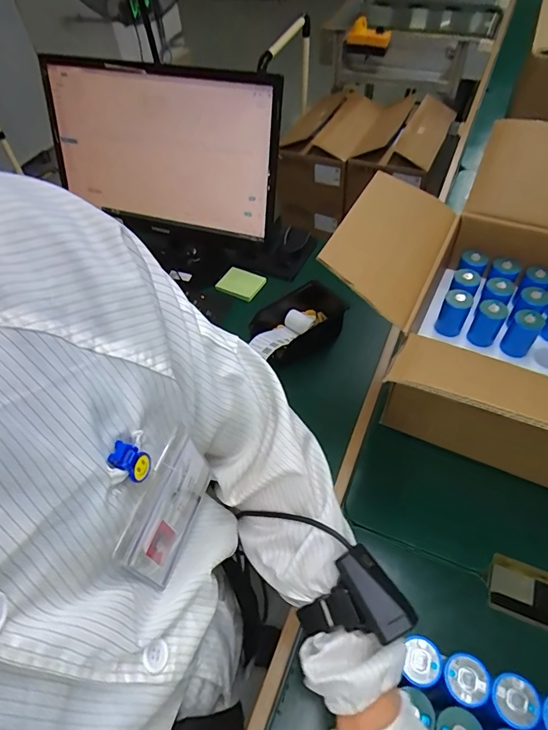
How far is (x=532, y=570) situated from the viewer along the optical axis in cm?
56.2

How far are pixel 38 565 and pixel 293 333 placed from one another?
25.55 inches

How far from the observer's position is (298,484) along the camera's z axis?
369 millimetres

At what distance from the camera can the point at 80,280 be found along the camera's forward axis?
0.237 meters

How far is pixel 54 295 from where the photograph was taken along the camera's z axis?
0.751ft

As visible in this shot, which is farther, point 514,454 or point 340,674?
point 514,454

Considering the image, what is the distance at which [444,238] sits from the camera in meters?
0.698

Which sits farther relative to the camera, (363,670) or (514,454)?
(514,454)

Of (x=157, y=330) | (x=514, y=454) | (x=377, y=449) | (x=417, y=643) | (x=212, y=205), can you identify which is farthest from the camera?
(x=212, y=205)

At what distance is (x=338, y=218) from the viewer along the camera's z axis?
1.676m

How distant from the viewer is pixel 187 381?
0.306 metres

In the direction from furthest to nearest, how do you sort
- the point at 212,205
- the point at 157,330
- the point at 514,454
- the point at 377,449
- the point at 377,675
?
the point at 212,205, the point at 377,449, the point at 514,454, the point at 377,675, the point at 157,330

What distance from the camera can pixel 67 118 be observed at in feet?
2.782

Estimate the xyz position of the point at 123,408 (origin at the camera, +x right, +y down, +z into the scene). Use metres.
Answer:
(-0.085, 0.025, 0.253)

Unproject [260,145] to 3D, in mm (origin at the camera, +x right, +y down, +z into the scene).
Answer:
(-22, -358, 736)

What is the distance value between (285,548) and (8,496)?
0.767 feet

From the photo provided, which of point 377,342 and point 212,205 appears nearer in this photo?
point 377,342

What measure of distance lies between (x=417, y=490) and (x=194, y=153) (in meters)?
0.693

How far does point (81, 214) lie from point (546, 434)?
0.544 meters

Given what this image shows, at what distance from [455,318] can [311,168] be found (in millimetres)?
1233

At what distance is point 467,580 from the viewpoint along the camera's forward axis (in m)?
0.562

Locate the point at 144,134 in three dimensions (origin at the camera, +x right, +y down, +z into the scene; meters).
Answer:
(-0.242, -0.432, 0.843)

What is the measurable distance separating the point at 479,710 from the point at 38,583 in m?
0.378
